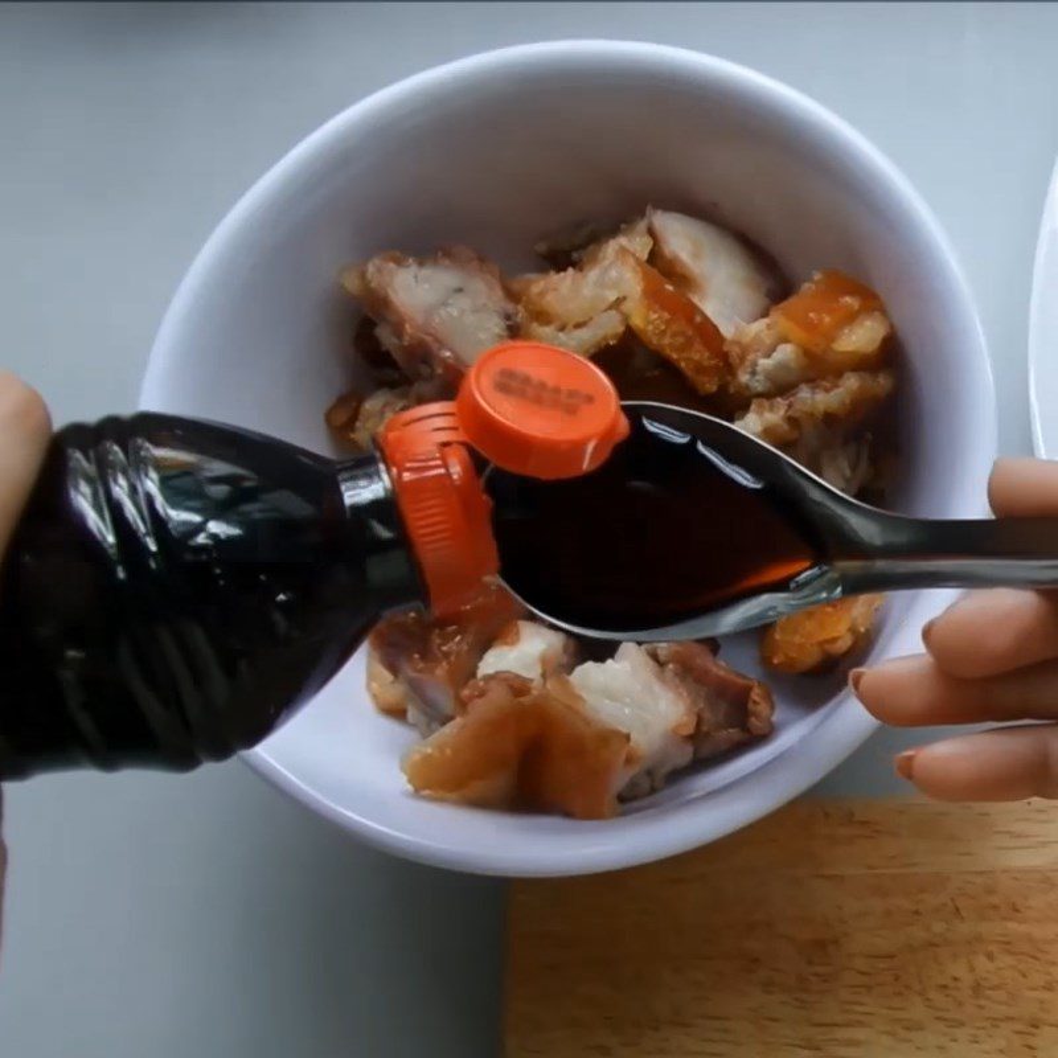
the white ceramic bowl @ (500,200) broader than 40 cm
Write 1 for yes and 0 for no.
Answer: 0
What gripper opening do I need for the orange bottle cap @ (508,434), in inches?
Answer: 1.1
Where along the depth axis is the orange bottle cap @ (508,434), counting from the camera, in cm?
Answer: 35.1
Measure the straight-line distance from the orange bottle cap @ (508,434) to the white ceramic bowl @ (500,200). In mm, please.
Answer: 141
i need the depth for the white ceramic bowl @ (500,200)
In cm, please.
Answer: 48.0
